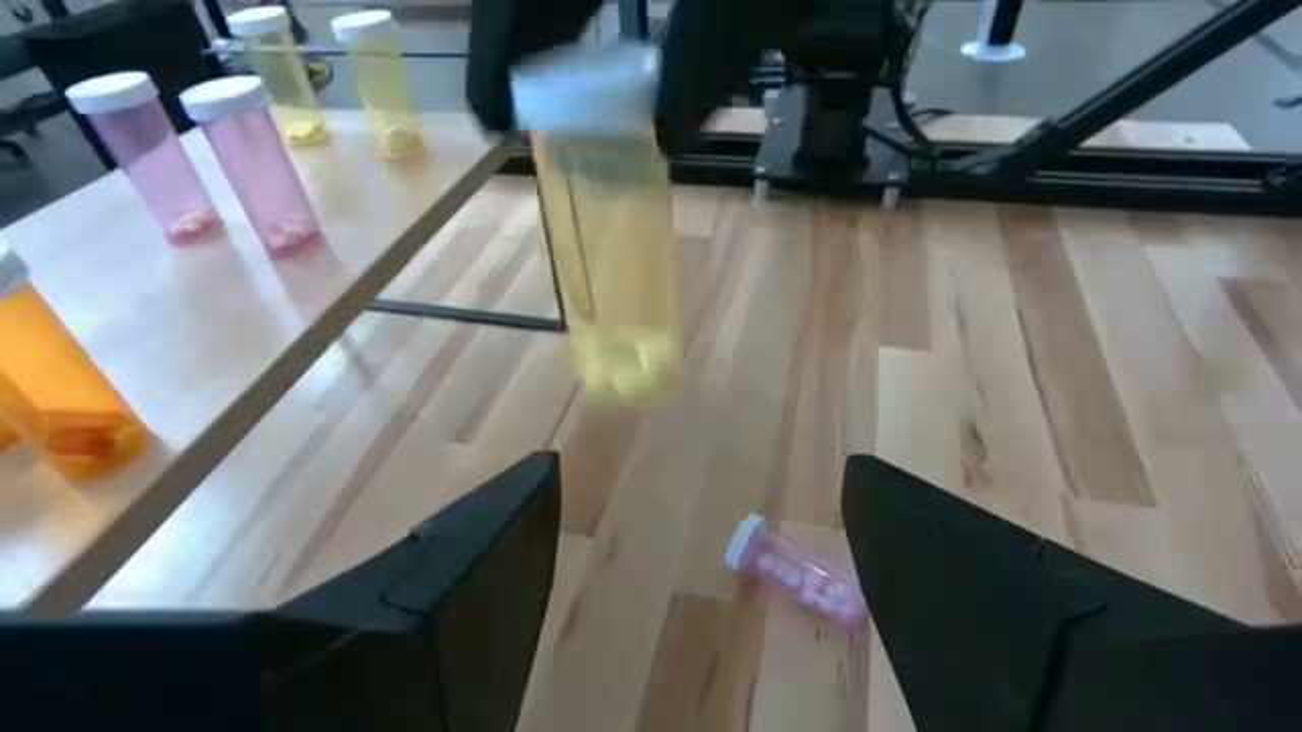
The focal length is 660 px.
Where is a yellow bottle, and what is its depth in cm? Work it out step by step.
Location: (381, 64)
Endpoints: (359, 91), (408, 72)
Size in pixels = sqrt((408 - 359)**2 + (91 - 72)**2) = 53 px
Real size ~ 2.5 cm
Distance = focal length * real size / size in pixels = 660 * 2.5 / 53 = 31.1 cm
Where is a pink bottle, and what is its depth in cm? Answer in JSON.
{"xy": [114, 100], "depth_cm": 24.2}
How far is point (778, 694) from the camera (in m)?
0.264
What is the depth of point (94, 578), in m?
0.163
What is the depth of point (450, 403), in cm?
40.5
